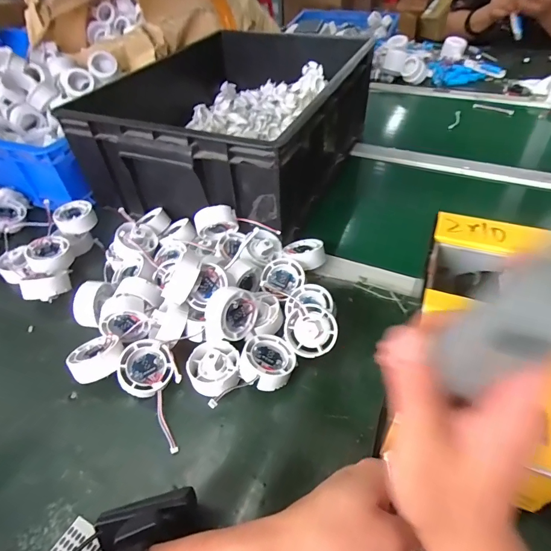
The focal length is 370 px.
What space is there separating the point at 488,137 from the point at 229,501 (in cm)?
101.0

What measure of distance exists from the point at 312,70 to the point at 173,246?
1.635 feet

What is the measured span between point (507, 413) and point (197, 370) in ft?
0.988

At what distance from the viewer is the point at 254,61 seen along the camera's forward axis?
2.566 feet

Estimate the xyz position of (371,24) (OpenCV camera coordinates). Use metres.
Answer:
(0.466, -1.218, 1.810)

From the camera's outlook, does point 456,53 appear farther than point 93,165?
Yes

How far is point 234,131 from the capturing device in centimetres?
67.4

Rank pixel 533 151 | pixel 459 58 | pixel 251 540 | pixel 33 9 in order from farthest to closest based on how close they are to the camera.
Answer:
pixel 459 58, pixel 533 151, pixel 33 9, pixel 251 540

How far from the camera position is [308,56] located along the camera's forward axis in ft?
2.440

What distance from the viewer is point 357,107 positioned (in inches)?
28.04

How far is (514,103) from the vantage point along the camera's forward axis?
87.9 centimetres

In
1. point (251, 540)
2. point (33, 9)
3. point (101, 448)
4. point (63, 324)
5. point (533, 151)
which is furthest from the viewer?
point (533, 151)

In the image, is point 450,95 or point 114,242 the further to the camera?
point 450,95

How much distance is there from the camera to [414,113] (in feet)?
3.245

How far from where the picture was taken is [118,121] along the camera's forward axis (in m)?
0.510

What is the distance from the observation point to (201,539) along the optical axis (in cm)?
23.8

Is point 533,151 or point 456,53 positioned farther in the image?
point 456,53

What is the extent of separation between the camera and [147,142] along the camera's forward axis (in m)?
0.471

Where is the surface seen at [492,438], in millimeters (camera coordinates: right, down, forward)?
(95, 72, 164)

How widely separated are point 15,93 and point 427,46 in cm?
110.4

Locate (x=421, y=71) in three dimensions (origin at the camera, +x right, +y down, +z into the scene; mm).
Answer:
(369, -515, 942)

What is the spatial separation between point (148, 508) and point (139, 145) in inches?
16.05
